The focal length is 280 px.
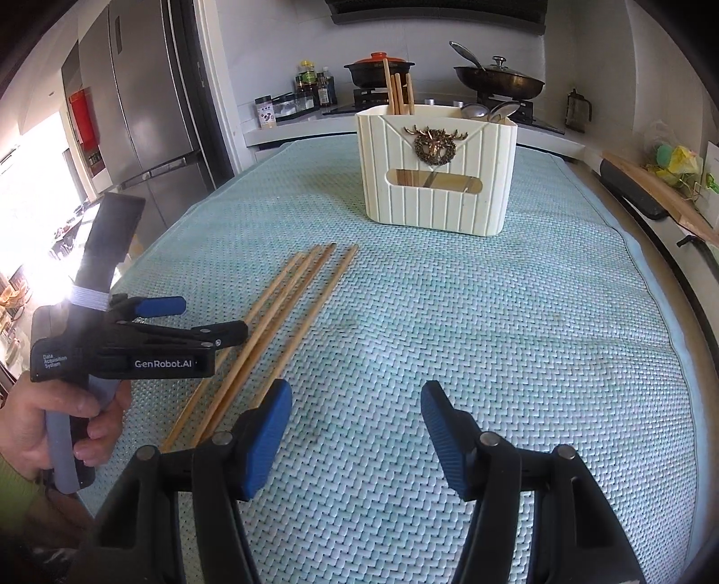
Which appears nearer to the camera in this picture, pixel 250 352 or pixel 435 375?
pixel 435 375

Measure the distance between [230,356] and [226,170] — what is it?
2.739 feet

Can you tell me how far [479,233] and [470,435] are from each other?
0.247m

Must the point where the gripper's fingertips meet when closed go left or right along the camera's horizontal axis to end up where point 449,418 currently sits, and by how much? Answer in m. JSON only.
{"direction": "right", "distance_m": 0.032}

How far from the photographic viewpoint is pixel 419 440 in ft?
0.474

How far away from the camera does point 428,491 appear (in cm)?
12.3

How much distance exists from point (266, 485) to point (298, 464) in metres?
0.024

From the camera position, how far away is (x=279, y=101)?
718mm

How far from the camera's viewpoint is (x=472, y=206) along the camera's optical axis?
0.248 meters

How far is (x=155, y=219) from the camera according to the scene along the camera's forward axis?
1078 mm

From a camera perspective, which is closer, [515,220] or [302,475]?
[302,475]

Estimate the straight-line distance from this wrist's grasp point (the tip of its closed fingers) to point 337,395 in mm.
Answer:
45

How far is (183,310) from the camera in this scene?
242 millimetres

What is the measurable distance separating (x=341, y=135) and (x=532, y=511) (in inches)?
32.77

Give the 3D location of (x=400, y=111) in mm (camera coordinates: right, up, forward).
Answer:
(58, 256, 282)

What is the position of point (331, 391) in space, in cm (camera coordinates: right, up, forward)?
(-1.5, -5.1, 17.1)

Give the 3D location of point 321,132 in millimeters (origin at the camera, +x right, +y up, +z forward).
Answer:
(-98, 516, 673)

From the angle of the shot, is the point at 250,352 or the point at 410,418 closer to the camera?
the point at 410,418

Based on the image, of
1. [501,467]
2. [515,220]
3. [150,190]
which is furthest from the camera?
[150,190]

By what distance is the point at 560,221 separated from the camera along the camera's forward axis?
0.285 meters

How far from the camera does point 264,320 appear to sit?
8.58 inches

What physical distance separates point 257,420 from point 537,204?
1.406 ft

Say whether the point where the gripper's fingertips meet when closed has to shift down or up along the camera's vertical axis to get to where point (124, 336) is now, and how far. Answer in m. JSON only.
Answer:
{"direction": "up", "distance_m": 0.022}

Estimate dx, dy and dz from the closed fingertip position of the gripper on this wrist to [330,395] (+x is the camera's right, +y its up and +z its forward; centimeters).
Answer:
(-1.7, -1.7, 4.0)

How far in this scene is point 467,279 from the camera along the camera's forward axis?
0.738ft

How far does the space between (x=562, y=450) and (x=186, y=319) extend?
297 mm

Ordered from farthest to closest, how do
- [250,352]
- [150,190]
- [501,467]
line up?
[150,190] > [250,352] > [501,467]
